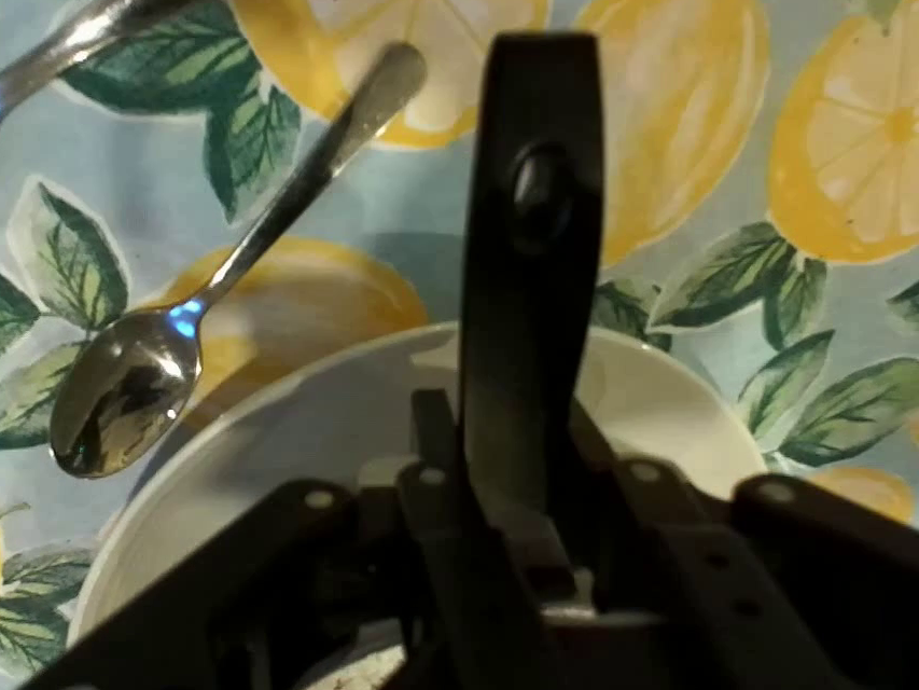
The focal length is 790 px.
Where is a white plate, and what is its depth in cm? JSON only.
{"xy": [319, 424], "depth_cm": 20.9}
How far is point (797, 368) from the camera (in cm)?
25.5
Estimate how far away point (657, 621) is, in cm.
9.7
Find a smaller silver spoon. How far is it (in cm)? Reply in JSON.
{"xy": [127, 386], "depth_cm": 19.9}
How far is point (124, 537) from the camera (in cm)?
19.5
